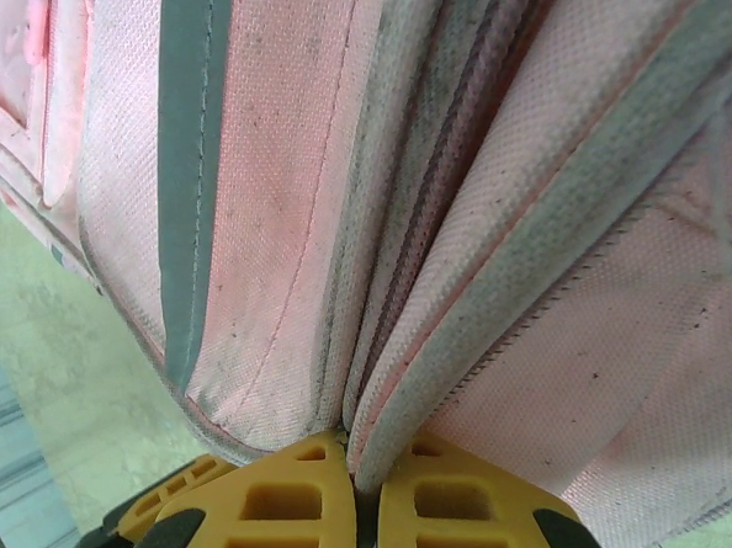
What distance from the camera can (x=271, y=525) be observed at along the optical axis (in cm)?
6.0

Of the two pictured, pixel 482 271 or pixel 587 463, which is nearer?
pixel 482 271

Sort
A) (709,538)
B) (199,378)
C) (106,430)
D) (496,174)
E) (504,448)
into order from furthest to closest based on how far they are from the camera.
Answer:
(106,430), (709,538), (199,378), (504,448), (496,174)

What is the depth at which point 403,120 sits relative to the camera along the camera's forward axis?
0.225 ft

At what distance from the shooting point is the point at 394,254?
76 mm

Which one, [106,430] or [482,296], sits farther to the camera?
[106,430]

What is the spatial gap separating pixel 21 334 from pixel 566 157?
1.959ft

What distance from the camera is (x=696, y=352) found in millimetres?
84

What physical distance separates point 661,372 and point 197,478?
177mm

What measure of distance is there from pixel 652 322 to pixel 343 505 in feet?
0.19

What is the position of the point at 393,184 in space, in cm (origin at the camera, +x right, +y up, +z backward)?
(0.4, 1.3, -7.3)

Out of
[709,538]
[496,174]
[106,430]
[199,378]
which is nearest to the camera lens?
[496,174]

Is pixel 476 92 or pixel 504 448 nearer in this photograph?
pixel 476 92

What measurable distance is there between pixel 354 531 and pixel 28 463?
72.7 cm

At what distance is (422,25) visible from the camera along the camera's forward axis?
62mm

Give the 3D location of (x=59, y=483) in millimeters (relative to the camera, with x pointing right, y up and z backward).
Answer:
(-373, -255, -584)

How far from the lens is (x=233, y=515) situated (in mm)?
62

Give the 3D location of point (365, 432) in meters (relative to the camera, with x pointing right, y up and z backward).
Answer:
(0.000, -0.024, -0.074)

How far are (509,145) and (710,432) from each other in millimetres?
71

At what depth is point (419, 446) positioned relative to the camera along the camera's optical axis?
8.2 cm

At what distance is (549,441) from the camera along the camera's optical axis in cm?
9.1

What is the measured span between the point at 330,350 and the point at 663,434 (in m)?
0.07

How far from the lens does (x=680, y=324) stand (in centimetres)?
8.2
